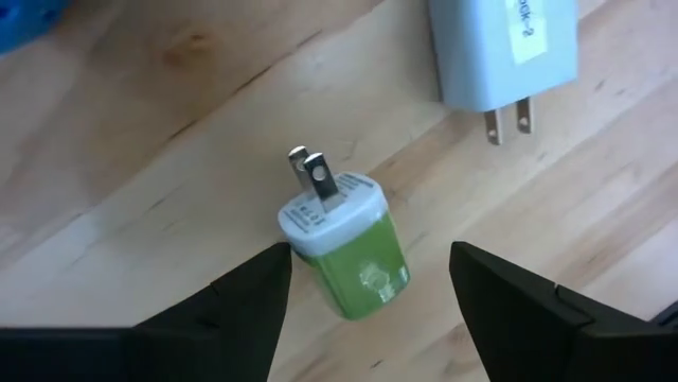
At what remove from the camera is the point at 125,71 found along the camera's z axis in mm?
87

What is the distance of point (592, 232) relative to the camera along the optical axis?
0.159 meters

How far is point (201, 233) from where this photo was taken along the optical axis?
0.108 m

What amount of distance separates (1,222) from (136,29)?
0.209ft

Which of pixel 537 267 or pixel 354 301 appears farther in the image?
pixel 537 267

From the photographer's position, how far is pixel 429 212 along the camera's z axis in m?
0.129

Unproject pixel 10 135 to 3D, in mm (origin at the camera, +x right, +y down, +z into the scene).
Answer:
(-83, -15, 85)

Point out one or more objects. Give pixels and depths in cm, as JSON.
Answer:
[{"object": "green charger", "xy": [348, 246], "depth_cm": 8.6}]

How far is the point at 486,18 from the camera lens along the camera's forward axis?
8.5 centimetres

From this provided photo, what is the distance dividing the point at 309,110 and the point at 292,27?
0.023 metres

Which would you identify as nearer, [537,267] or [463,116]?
[463,116]

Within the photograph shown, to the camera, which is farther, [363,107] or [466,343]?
[466,343]

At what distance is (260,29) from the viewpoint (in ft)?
0.304

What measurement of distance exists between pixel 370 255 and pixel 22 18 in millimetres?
95

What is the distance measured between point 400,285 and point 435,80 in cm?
6.6

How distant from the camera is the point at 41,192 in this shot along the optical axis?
92 mm

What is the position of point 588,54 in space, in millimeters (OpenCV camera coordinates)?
(91, -51, 125)

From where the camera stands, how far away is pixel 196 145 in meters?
0.098
